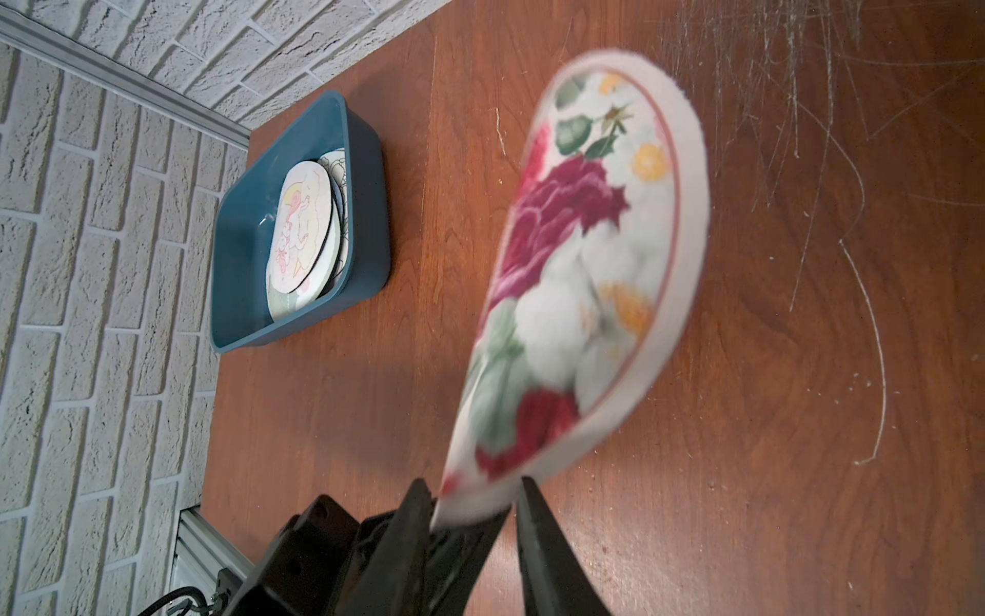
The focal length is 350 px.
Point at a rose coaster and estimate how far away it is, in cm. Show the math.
Pixel: (306, 208)
Endpoints: (290, 291), (314, 162)
Size in the image = √((314 − 290)² + (291 − 162)²) = 131 px
Real size ≈ 17.5 cm
Distance = focal length × real size / size in the image = 350 × 17.5 / 131 = 46.8 cm
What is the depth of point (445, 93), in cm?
39.3
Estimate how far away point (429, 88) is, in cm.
40.9
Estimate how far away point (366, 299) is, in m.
0.413
